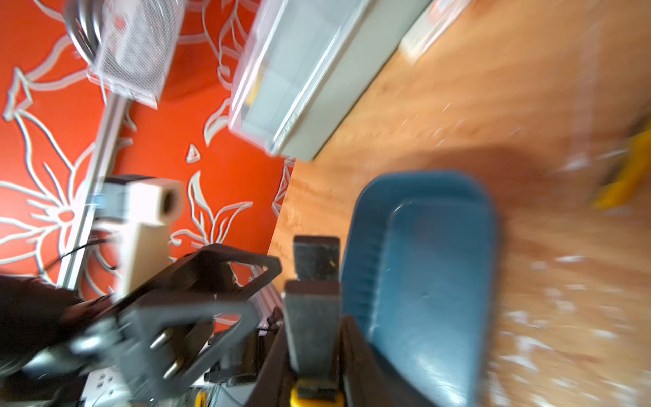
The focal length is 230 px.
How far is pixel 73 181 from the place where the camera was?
1.581 ft

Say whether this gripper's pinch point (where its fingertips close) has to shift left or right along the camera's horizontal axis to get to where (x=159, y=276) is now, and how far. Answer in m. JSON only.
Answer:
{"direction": "left", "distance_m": 0.121}

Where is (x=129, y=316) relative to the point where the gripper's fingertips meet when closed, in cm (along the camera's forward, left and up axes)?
(5.1, 12.2, -2.0)

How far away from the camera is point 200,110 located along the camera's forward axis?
579mm

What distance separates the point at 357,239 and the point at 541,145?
213 mm

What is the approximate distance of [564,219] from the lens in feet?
0.634

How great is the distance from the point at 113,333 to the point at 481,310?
0.304 m

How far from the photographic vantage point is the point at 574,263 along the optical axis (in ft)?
0.598

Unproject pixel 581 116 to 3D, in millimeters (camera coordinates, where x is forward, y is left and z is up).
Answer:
(200, -232, 68)

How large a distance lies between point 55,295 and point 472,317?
0.358 meters

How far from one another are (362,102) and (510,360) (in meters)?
0.424

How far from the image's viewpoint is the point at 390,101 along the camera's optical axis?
40.5 centimetres

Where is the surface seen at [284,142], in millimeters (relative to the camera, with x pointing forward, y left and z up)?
(493, 73, 114)

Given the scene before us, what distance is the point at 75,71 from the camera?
0.456 m

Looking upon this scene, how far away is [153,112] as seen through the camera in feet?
1.746

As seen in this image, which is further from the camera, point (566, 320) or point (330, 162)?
point (330, 162)

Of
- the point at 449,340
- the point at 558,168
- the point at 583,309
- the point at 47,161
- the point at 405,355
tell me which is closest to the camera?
the point at 583,309

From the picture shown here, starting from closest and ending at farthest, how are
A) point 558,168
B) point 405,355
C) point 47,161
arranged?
point 558,168
point 405,355
point 47,161

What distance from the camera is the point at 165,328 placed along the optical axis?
0.154 meters

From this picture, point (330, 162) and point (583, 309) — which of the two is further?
point (330, 162)

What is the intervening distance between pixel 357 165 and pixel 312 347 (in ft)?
1.273

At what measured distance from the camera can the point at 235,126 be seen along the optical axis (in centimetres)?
46.6

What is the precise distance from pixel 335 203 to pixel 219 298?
323 mm

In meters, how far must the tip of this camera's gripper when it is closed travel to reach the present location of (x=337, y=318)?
0.037

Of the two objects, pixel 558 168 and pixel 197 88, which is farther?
pixel 197 88

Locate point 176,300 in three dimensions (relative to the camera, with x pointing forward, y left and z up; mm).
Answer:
(154, 96, -64)

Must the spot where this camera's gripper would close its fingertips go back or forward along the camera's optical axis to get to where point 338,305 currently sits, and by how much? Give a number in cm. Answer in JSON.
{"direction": "back", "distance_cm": 3.3}
